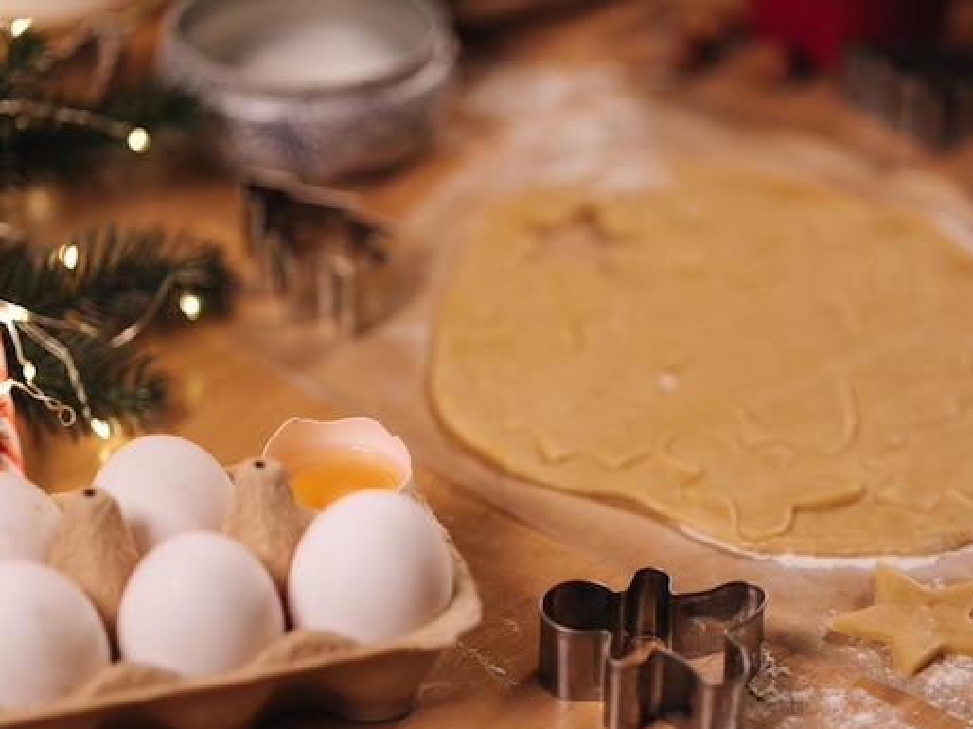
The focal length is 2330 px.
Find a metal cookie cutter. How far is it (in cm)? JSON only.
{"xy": [654, 652], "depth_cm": 64.8}
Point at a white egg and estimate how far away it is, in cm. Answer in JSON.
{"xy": [197, 606], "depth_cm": 61.4}
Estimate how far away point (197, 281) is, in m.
0.830
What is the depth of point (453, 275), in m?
0.875
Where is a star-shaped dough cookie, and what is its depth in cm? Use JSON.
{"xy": [920, 620], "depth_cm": 69.5}
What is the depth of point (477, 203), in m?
0.926
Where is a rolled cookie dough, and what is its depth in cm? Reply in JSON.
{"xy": [760, 360], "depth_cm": 82.1}
